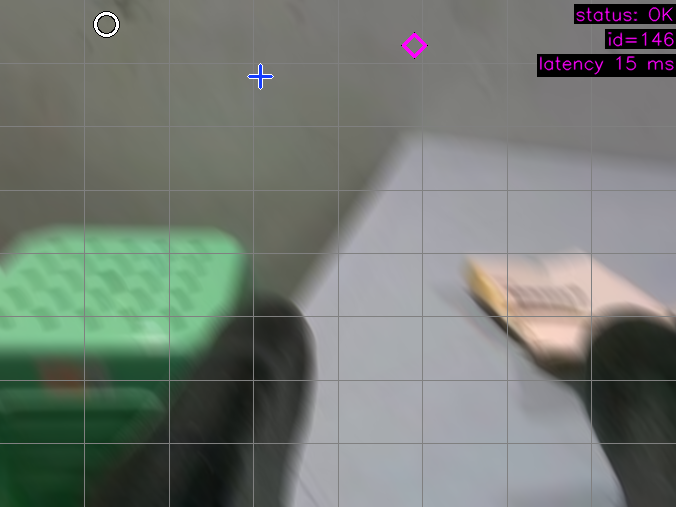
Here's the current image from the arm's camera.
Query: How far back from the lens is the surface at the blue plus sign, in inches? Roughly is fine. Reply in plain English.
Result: The surface at the blue plus sign sits about 33 in away.
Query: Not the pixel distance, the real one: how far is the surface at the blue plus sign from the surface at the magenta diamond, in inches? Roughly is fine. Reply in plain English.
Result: Roughly 8 in in a straight line.
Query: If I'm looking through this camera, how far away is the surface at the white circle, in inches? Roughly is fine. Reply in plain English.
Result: The depth is 34 in.
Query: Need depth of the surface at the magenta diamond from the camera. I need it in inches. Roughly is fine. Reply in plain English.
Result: Roughly 32 in from the viewpoint.
